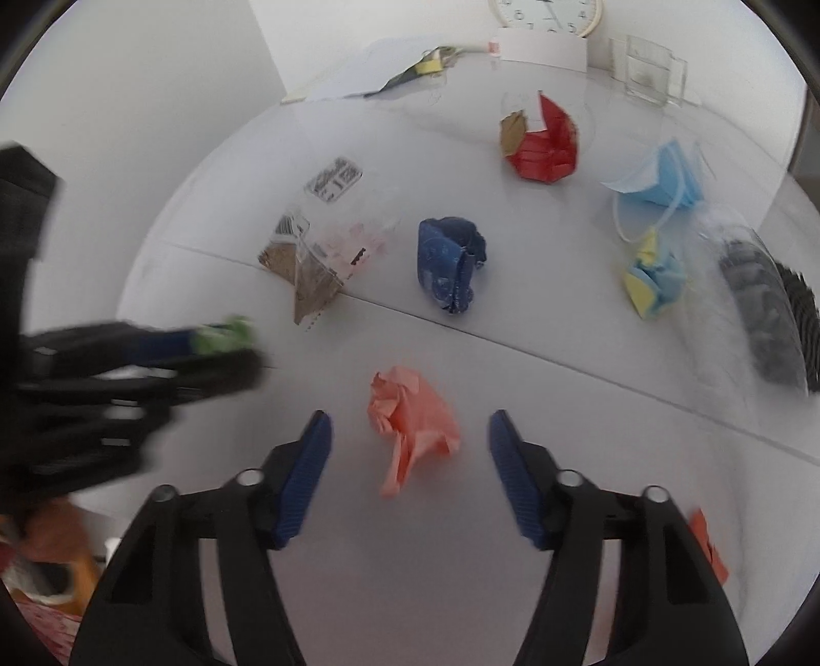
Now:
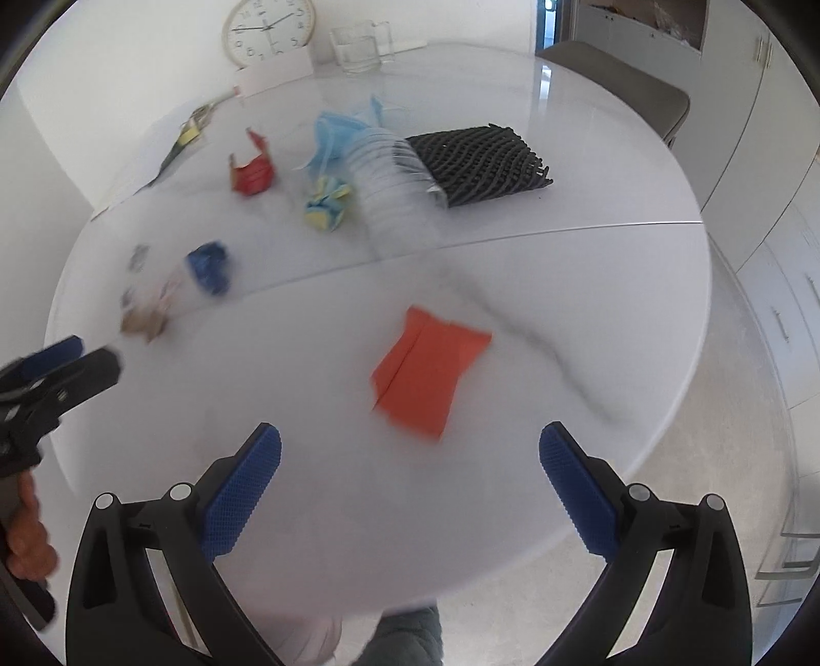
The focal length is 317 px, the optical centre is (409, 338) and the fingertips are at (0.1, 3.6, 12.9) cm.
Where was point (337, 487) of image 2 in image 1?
out of view
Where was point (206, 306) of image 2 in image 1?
[425, 318]
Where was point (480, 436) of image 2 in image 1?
out of view
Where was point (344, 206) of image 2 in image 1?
[674, 297]
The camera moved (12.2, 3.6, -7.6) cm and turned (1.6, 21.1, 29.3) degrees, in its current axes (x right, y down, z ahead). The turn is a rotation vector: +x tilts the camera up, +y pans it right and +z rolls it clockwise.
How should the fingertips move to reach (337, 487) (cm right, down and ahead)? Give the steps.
In image 1: out of view, so can't triangulate
Depth by eye: about 16.8 cm
Right of the camera: about -4.2 cm
Down from the camera: about 8.8 cm
Offset = (right, down, depth) - fingertips = (-4.2, 8.8, 16.8) - (0.1, 3.6, 12.9) = (-4.3, 5.2, 3.9) cm
Between the fingers? no
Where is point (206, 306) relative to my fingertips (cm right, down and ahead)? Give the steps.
In image 1: (425, 318)
Lens distortion: too large to triangulate
Depth by eye: about 24.0 cm
Right of the camera: about -18.1 cm
Down from the camera: about -2.8 cm
Offset = (right, down, depth) - fingertips = (-18.1, -2.8, 24.0) - (0.1, 3.6, 12.9) = (-18.2, -6.4, 11.1) cm
Between the fingers? no
